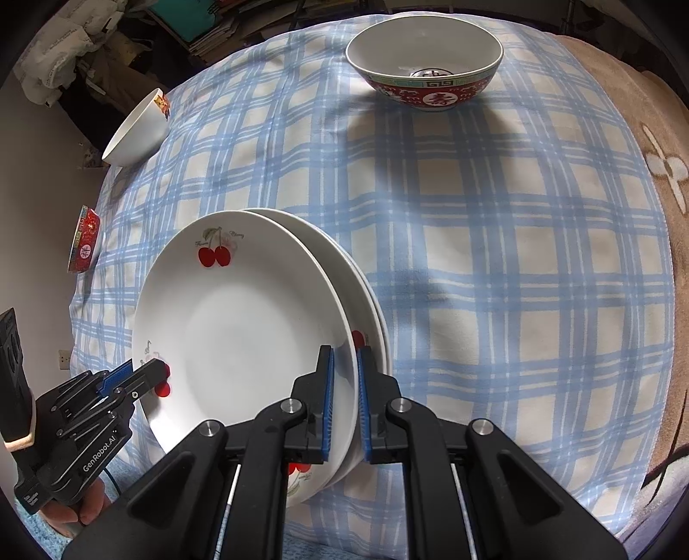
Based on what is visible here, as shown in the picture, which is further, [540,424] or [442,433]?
[540,424]

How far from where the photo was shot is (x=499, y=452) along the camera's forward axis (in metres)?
0.053

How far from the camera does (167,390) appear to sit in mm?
163

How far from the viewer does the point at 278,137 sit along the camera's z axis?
193 mm

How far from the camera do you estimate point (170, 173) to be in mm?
235

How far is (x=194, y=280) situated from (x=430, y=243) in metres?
0.162

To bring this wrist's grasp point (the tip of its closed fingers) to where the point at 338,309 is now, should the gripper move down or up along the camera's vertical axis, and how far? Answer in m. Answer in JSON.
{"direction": "up", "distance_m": 0.026}

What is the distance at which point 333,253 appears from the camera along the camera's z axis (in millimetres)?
128

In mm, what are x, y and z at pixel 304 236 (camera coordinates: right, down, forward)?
(-20, -26, 136)

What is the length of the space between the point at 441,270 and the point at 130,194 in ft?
1.247

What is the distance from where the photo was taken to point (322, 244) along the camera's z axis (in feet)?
0.428

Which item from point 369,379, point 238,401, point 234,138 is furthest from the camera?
point 234,138

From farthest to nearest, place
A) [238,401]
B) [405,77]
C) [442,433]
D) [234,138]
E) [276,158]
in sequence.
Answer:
[234,138] → [276,158] → [238,401] → [405,77] → [442,433]

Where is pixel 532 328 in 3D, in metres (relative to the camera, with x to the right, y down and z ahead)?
(0.108, 0.024, 0.122)

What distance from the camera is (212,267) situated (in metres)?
0.168

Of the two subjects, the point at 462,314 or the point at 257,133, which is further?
the point at 257,133

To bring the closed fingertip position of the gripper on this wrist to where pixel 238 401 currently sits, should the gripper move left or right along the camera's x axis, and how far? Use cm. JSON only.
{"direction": "left", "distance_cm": 7.0}

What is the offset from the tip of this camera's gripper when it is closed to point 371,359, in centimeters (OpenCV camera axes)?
(1.1, -0.6, -2.2)

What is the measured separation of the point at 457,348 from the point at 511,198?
9.8 centimetres

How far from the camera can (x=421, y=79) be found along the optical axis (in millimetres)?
113

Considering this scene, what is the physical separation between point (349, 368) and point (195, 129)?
11.96 inches

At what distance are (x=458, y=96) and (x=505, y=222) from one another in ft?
0.286

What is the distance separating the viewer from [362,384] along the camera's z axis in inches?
3.72

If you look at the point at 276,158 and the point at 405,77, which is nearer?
the point at 405,77

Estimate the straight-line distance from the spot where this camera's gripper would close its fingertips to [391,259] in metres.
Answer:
0.061

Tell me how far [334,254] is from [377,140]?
101 mm

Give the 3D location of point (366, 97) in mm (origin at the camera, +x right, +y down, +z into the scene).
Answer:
(19, -153, 176)
